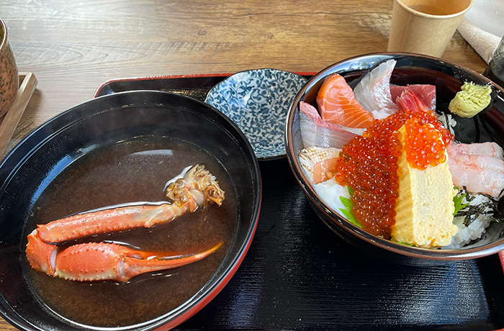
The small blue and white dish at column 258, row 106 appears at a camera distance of 49.4 centimetres.
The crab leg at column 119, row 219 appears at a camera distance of 38.3 centimetres.
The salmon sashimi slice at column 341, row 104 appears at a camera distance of 42.7 centimetres.
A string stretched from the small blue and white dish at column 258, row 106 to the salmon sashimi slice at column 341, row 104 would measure 9.6 centimetres.
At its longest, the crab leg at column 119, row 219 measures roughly 14.9 centimetres.
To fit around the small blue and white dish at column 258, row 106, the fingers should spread 9.0 centimetres.
